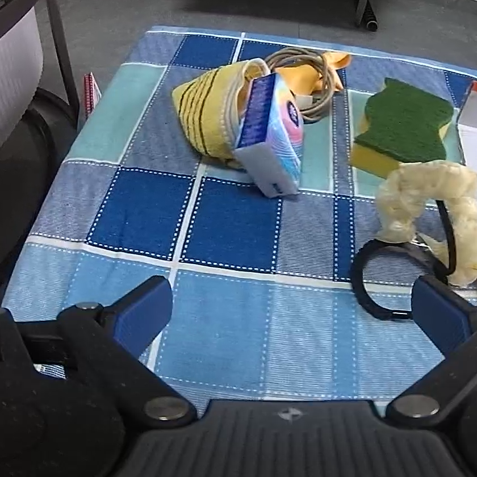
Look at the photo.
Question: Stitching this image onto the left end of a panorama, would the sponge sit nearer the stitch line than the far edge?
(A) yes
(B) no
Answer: A

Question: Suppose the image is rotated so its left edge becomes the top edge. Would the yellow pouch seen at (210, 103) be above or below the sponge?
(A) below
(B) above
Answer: B

